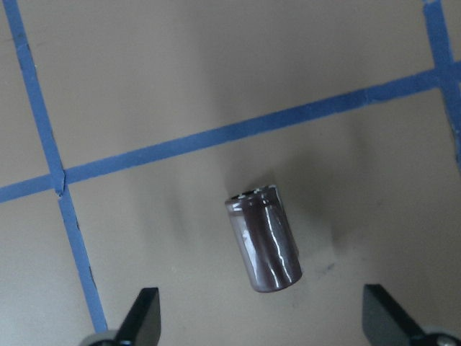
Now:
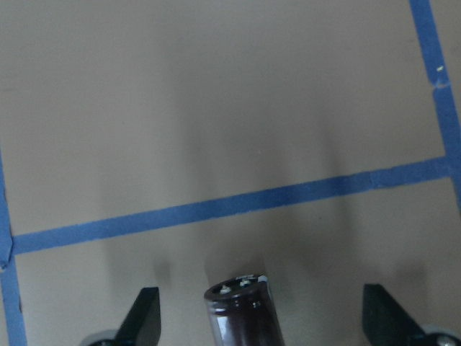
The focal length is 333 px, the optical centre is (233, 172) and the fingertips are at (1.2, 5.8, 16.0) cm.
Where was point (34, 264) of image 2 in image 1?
[85, 191]
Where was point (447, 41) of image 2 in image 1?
out of view
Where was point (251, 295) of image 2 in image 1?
[262, 197]
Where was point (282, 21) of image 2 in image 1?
out of view
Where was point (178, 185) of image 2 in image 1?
[196, 115]
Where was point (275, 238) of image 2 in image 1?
[283, 154]
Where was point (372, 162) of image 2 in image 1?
[366, 80]
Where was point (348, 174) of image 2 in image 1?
[345, 92]
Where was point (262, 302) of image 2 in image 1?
[272, 203]
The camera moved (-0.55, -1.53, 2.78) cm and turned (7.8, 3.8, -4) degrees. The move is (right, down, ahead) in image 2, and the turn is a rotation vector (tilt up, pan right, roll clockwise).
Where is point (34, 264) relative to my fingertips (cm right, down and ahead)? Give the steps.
In image 1: (85, 191)
Lens distortion: small
Corrected for the turn = (85, 191) rotated by (-7.8, -3.8, 4) degrees = (52, 227)
Shift in y = 227 - 264 = -37 px
Pixels from centre = 227 - 172 = 55 px
Depth = (focal length · move down - pixels from centre · move ahead) / shift = (333 · (-1.53) - 55 · 2.78) / (-37) = (-509.49 - 152.9) / (-37) = -662.39 / (-37) = 17.9 cm
Right of the camera = (x - centre x) · depth / focal length = (34 - 233) · 17.9 / 333 = -10.7 cm
Down from the camera = (y - centre y) · depth / focal length = (264 - 172) · 17.9 / 333 = 4.9 cm
From the fingertips = (right, down, depth) - fingertips = (-10.7, 4.9, 17.9) - (1.2, 5.8, 16.0) = (-11.9, -0.9, 1.9) cm
Would the fingertips close on that exact spot? no
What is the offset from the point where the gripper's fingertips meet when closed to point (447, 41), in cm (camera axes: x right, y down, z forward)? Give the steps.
In image 1: out of view, so can't triangulate
Estimated depth ≈ 16.8 cm
Right of the camera = (x - centre x) · depth / focal length = (447 - 233) · 16.8 / 333 = 10.8 cm
Down from the camera = (y - centre y) · depth / focal length = (41 - 172) · 16.8 / 333 = -6.6 cm
From the fingertips = (right, down, depth) - fingertips = (10.8, -6.6, 16.8) - (1.2, 5.8, 16.0) = (9.6, -12.4, 0.8) cm
Would the fingertips close on that exact spot? no
